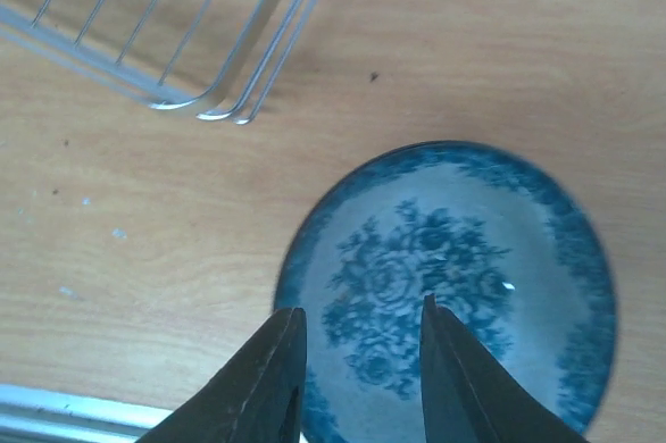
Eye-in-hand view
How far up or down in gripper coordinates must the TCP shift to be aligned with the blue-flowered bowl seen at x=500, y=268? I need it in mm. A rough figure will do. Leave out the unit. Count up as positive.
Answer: -42
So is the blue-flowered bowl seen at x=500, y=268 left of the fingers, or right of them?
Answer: right
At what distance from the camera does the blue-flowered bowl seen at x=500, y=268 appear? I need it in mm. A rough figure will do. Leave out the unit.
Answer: 182
